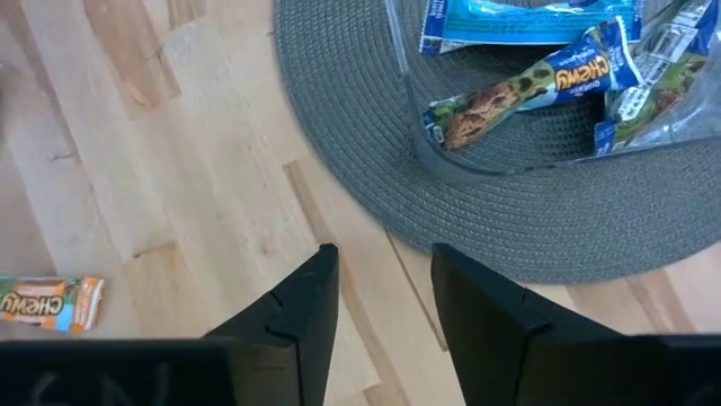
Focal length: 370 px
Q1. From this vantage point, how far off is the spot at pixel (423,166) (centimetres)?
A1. about 24.5 centimetres

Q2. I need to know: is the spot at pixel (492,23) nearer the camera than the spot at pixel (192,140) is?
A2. yep

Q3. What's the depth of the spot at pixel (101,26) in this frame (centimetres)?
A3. about 27.3 centimetres

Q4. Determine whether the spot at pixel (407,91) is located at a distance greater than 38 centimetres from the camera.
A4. nope

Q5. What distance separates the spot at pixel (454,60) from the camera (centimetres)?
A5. about 24.8 centimetres

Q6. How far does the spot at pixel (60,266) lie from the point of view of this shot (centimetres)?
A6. about 25.9 centimetres

